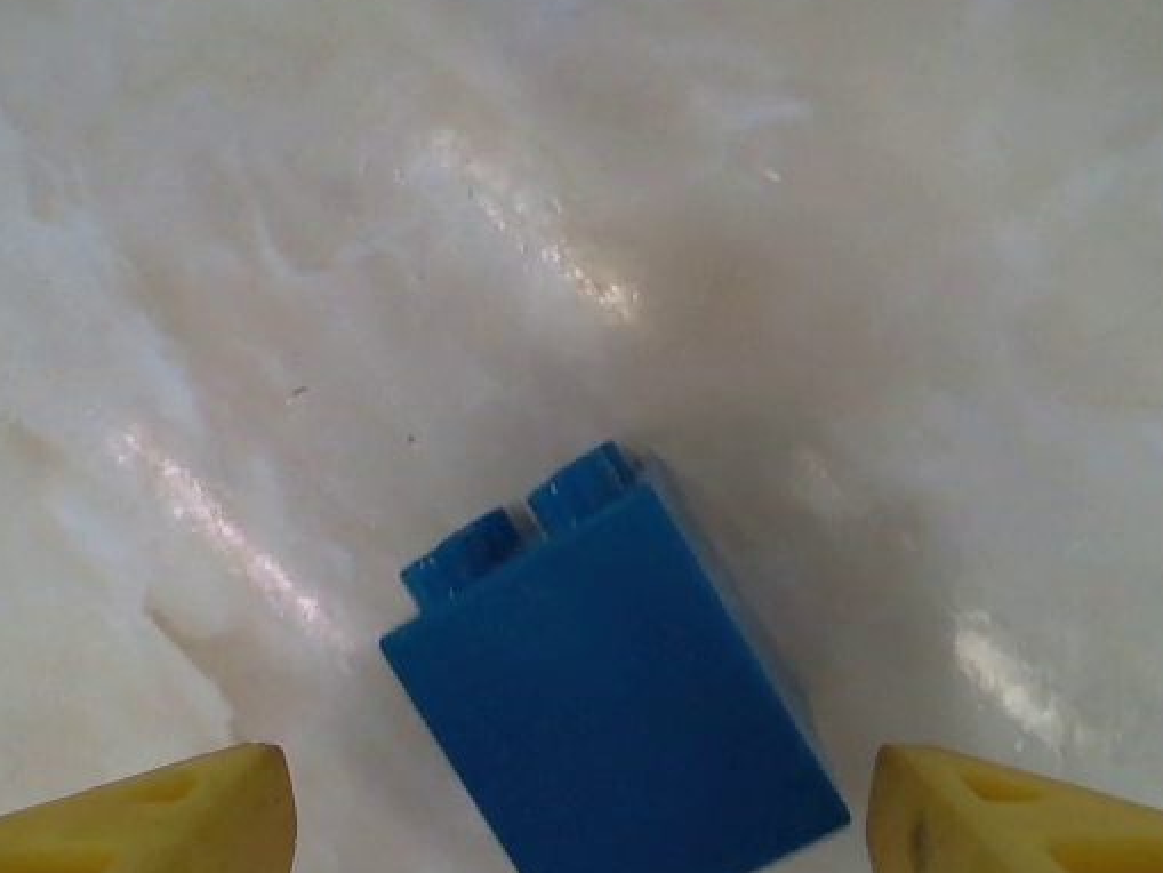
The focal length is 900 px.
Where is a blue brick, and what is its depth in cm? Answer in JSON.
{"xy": [618, 727], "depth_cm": 8.6}
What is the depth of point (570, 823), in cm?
8.8
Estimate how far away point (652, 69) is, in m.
0.111
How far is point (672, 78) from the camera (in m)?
0.111
